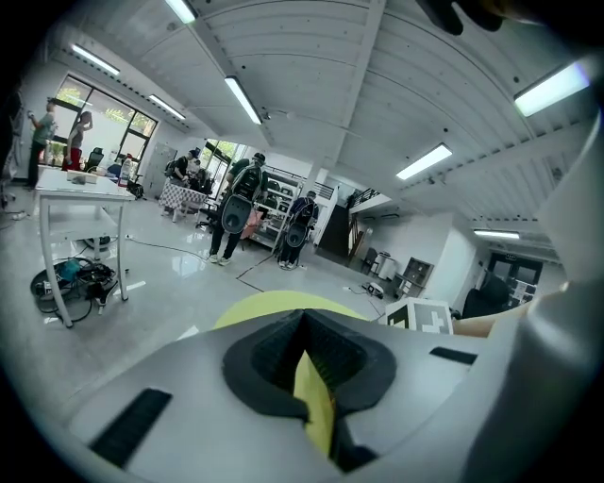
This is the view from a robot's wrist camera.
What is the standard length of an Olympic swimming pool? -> Fifty metres.
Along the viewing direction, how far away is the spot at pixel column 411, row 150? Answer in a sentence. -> The depth of the spot at pixel column 411, row 150 is 1.73 m.
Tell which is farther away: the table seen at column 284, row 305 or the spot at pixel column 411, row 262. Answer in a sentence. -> Looking at the table seen at column 284, row 305 and the spot at pixel column 411, row 262, the one further back is the spot at pixel column 411, row 262.
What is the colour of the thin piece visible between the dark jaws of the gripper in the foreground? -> Yellow.
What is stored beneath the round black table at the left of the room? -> The table is white, not black; dark cables lie beneath it.
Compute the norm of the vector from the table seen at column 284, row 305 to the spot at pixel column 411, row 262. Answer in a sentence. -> Between the table seen at column 284, row 305 and the spot at pixel column 411, row 262, the distance is 4.30 m.
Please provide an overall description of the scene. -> The photo is a wide-angle view of a bright indoor workspace with a pale, shiny floor and a ribbed ceiling. Several people are standing in the background, near tables, shelves and large windows. Part of a gripper fills the foreground.
